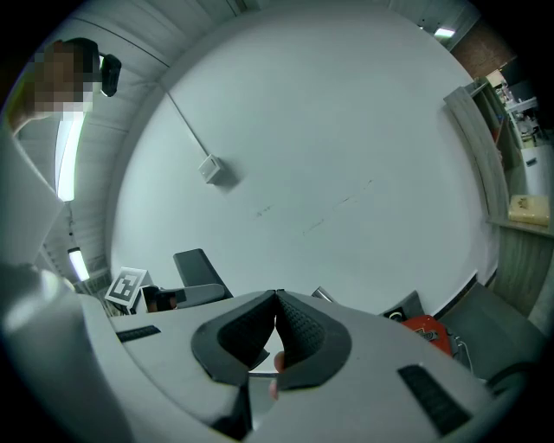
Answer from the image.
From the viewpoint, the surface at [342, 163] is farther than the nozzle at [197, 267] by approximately 18 cm.
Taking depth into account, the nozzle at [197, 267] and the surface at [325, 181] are 45 cm apart.
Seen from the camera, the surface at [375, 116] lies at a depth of 34 cm.
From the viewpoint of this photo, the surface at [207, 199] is 54 cm away.
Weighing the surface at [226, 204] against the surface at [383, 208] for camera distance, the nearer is the surface at [383, 208].
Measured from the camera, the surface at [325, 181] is 43 cm away.
